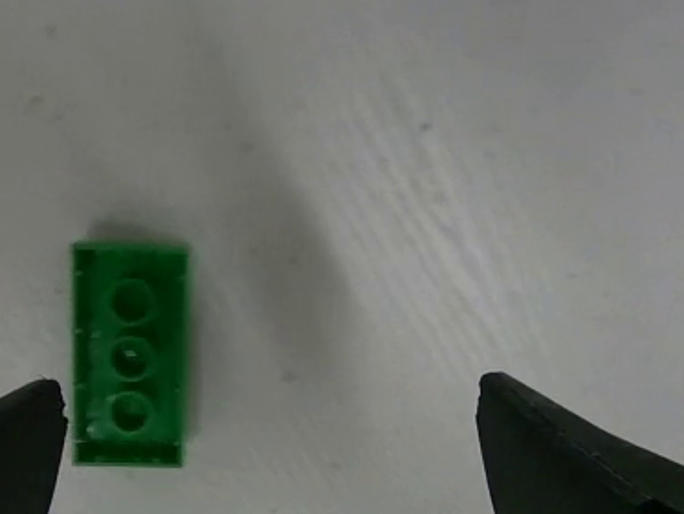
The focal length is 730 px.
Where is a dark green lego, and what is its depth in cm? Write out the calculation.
Pixel: (131, 301)
Edge pixels: (130, 243), (130, 463)
Apparent size = 463 − 243 = 220 px
True size ≈ 6.4 cm
Depth = focal length × true size ÷ apparent size = 730 × 6.4 ÷ 220 = 21.2 cm
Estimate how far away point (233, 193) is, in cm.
20.5
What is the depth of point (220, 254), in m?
0.209
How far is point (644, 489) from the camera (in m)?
0.086
